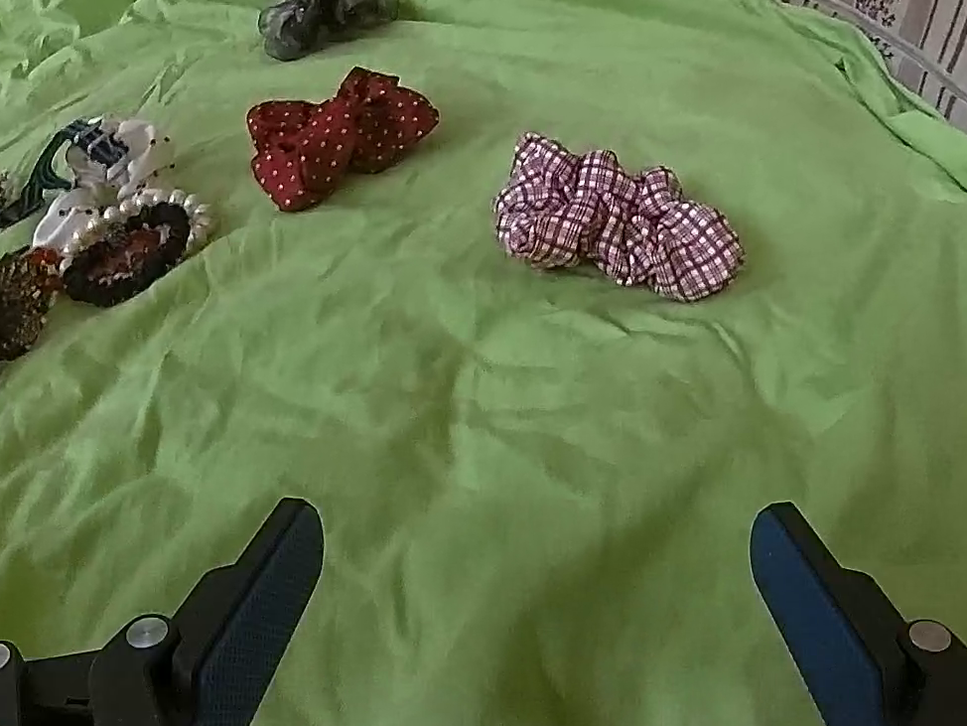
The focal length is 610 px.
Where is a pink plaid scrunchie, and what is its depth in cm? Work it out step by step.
Position in the image: (566, 208)
Edges: (500, 191), (742, 248)
Size in the image = sqrt((742 - 500)**2 + (248 - 191)**2) = 249 px
True size ~ 9.4 cm
Distance from the camera = focal length * true size / size in the image = 610 * 9.4 / 249 = 23.0 cm
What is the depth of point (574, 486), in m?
0.16
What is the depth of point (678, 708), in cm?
11.8
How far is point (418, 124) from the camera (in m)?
0.27
